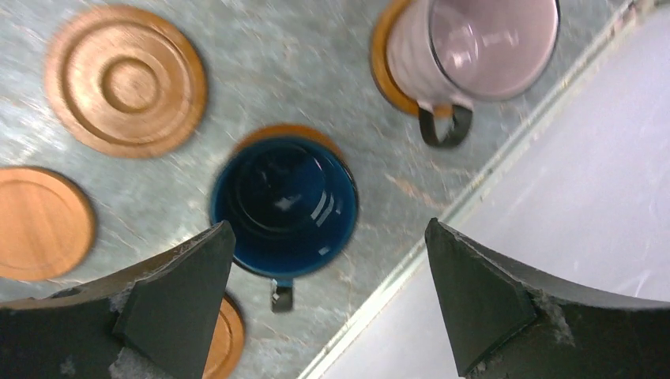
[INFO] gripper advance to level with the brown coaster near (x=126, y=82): 5.5 in
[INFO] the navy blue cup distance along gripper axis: 3.7 in
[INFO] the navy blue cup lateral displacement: 1.5 in to the left
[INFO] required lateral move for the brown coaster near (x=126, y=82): Left
